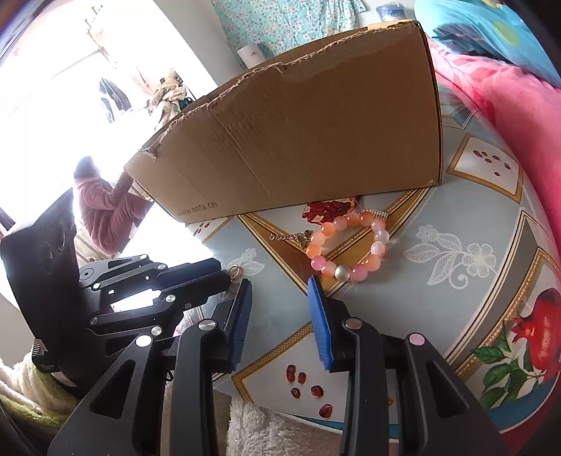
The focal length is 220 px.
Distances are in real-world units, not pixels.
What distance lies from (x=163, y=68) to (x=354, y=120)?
276.9 centimetres

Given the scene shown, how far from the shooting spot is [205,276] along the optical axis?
0.15 metres

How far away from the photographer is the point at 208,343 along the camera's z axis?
0.07m

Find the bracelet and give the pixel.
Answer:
(347, 246)

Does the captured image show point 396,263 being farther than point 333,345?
Yes

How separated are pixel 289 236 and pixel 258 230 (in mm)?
35

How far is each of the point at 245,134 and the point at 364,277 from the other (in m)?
0.12

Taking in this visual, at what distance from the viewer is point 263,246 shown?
175mm

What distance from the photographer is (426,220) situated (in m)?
0.12

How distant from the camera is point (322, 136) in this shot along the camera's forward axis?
0.12m

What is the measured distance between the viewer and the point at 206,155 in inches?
6.28

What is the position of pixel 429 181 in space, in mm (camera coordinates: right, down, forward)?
(108, -36, 123)

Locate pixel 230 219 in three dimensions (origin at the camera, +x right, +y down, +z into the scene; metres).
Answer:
(-0.050, -0.013, 0.223)

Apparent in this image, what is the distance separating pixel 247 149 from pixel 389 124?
0.321 feet

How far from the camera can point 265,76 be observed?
3.85 inches

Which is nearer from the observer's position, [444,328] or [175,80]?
[444,328]

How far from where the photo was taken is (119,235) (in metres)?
1.22

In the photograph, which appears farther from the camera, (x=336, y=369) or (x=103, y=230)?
(x=103, y=230)
